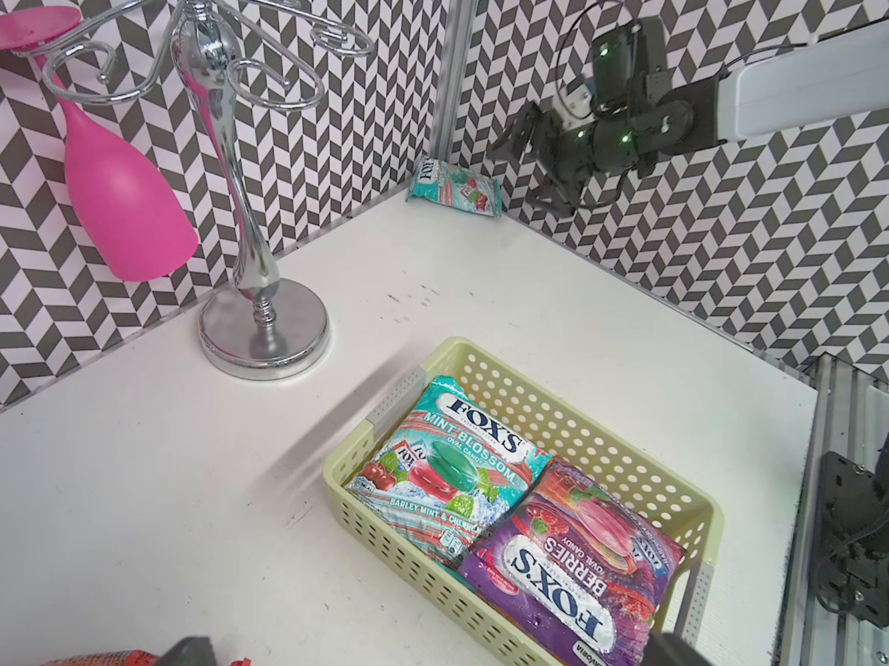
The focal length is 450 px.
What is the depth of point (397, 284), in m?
0.629
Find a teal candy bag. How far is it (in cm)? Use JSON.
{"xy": [451, 185], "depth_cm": 73.1}
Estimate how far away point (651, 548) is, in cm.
37.0
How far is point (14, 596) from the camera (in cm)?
35.0
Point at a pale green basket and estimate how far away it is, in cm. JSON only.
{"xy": [683, 511], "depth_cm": 41.3}
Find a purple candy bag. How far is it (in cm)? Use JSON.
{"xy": [576, 564], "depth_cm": 34.9}
